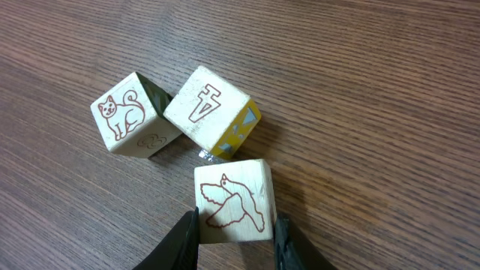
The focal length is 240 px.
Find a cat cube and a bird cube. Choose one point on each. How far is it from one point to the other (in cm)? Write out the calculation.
Cat cube: pixel (137, 131), depth ≈ 11.3 cm
Bird cube: pixel (234, 187), depth ≈ 9.5 cm
Gap in the image plane ≈ 5.0 cm
Depth gap = 11.3 - 9.5 = 1.8 cm
Total distance = sqrt(gap in the image plane^2 + depth gap^2) = sqrt(5.0^2 + 1.8^2) = 5.3 cm
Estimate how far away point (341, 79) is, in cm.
12.3
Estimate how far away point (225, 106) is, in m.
0.103
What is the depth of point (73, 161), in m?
0.157
